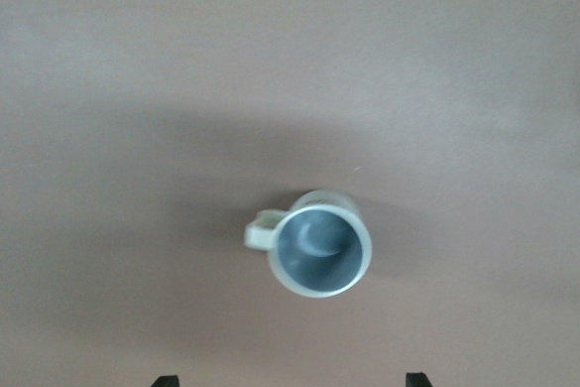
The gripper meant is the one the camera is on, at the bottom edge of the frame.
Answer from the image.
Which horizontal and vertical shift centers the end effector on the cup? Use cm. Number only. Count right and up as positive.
(+0.9, +2.6)
